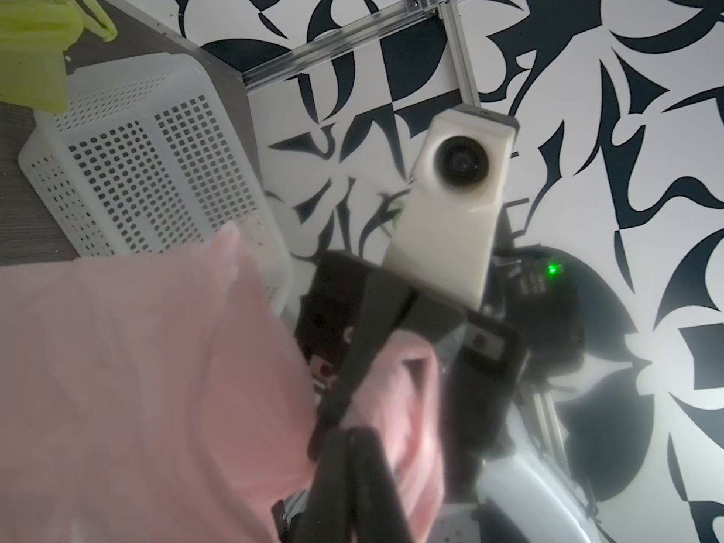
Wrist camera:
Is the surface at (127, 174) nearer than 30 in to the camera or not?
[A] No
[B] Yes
[B]
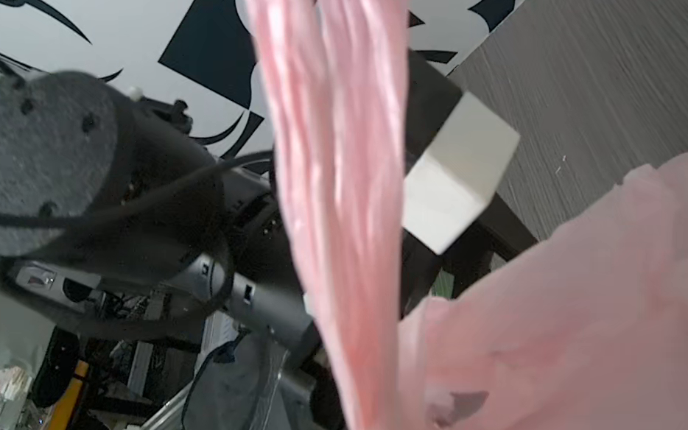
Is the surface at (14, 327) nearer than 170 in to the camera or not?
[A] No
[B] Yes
[B]
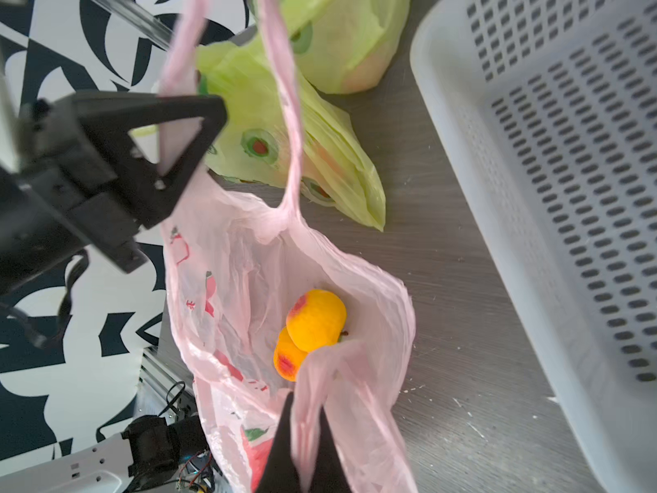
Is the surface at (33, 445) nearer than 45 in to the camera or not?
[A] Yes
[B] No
[A]
